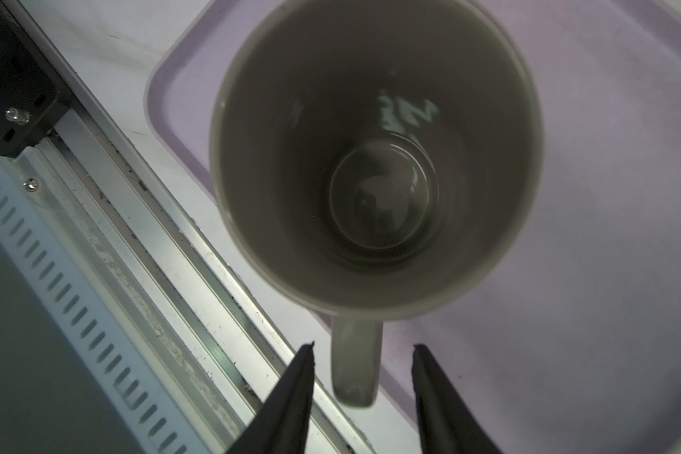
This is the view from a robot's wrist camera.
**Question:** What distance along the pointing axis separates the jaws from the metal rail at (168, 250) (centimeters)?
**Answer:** 9.9 centimeters.

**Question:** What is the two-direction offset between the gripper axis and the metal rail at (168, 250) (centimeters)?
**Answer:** 14.6 centimeters to the left / 2.0 centimeters down.

